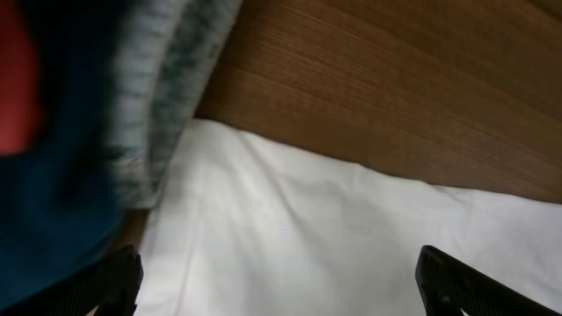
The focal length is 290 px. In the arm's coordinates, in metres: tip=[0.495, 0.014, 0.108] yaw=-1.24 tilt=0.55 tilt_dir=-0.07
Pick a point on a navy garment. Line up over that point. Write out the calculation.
Navy garment: pixel (61, 211)
Where the gripper would land: (242, 211)
Error right in the image ≈ -0.083 m
Error up in the image ≈ 0.011 m
Image right, in the arm's axes = (cos(yaw), sin(yaw)) = (cos(-1.24), sin(-1.24)) = (0.325, -0.946)
Image up, in the arm's axes = (-sin(yaw), cos(yaw)) = (0.946, 0.325)
Move = error right × image right + error up × image up = -0.083 × (0.325, -0.946) + 0.011 × (0.946, 0.325) = (-0.017, 0.082) m
Target = tip + move = (0.495, 0.014) + (-0.017, 0.082) = (0.478, 0.096) m
Length of the move = √((-0.017)² + 0.082²) = 0.084 m
Lined up before the move (within 0.02 m)? 0.084 ≥ 0.02, so no
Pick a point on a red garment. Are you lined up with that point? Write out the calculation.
Red garment: pixel (20, 111)
Where the gripper would land: (242, 211)
Error right in the image ≈ -0.083 m
Error up in the image ≈ 0.048 m
Image right, in the arm's axes = (cos(yaw), sin(yaw)) = (cos(-1.24), sin(-1.24)) = (0.325, -0.946)
Image up, in the arm's axes = (-sin(yaw), cos(yaw)) = (0.946, 0.325)
Move = error right × image right + error up × image up = -0.083 × (0.325, -0.946) + 0.048 × (0.946, 0.325) = (0.018, 0.094) m
Target = tip + move = (0.495, 0.014) + (0.018, 0.094) = (0.513, 0.108) m
Length of the move = √(0.018² + 0.094²) = 0.096 m
Lined up (within 0.02 m)? 0.096 ≥ 0.02, so no
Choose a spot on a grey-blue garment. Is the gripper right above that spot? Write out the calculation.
Grey-blue garment: pixel (172, 84)
Where the gripper would land: (242, 211)
Error right in the image ≈ -0.047 m
Error up in the image ≈ 0.082 m
Image right, in the arm's axes = (cos(yaw), sin(yaw)) = (cos(-1.24), sin(-1.24)) = (0.325, -0.946)
Image up, in the arm's axes = (-sin(yaw), cos(yaw)) = (0.946, 0.325)
Move = error right × image right + error up × image up = -0.047 × (0.325, -0.946) + 0.082 × (0.946, 0.325) = (0.062, 0.071) m
Target = tip + move = (0.495, 0.014) + (0.062, 0.071) = (0.557, 0.085) m
Length of the move = √(0.062² + 0.071²) = 0.094 m
Lined up (within 0.02 m)? 0.094 ≥ 0.02, so no
